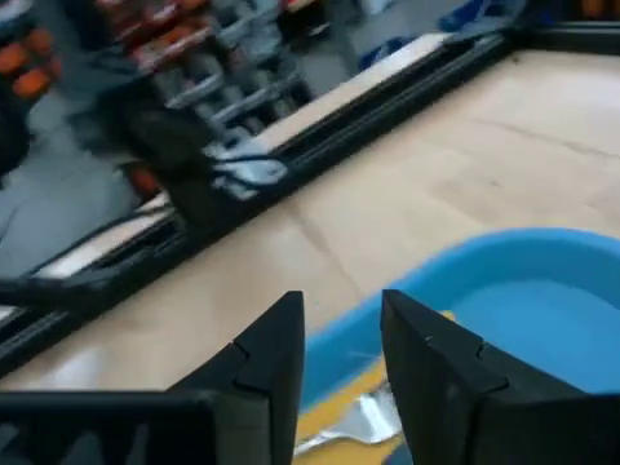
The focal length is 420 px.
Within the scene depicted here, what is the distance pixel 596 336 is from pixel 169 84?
6.217 ft

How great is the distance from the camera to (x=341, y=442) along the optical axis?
0.187 metres

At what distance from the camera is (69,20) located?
0.298 m

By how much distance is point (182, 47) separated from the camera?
1.733 meters

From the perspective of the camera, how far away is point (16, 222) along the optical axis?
320.1cm

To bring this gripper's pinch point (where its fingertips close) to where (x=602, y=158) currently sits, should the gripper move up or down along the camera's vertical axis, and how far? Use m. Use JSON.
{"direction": "up", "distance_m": 0.067}

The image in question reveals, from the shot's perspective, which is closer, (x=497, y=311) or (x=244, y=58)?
(x=497, y=311)

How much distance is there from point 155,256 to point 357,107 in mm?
250

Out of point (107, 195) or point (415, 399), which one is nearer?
point (415, 399)

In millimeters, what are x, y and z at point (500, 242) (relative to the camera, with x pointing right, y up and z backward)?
(101, -5, -222)

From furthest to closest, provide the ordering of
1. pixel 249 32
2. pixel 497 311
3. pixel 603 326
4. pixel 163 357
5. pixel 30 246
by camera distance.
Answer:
1. pixel 30 246
2. pixel 249 32
3. pixel 163 357
4. pixel 497 311
5. pixel 603 326

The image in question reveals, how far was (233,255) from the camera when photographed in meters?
0.359

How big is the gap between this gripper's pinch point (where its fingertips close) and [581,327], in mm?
144

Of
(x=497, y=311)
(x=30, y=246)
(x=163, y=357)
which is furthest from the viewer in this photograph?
(x=30, y=246)

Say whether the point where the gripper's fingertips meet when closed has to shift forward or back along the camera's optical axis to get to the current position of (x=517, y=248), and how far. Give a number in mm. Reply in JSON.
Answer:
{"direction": "forward", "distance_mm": 110}

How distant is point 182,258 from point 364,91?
0.927 ft

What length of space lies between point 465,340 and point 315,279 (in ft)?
0.720

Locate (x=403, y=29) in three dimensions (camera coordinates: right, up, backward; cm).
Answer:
(67.5, 147.0, -302.7)

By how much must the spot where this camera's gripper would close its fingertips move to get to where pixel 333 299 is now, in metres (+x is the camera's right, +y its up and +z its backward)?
(0.007, -0.024, -0.163)

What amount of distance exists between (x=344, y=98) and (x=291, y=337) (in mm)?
468

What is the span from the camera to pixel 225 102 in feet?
6.218

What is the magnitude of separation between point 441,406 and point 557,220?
8.61 inches

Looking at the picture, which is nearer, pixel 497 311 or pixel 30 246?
pixel 497 311

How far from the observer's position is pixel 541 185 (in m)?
0.274

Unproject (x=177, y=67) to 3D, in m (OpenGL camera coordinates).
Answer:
(-0.566, 0.703, -1.767)

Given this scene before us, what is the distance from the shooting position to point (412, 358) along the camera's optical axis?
3.24 inches

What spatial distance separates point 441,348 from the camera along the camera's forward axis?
72 mm
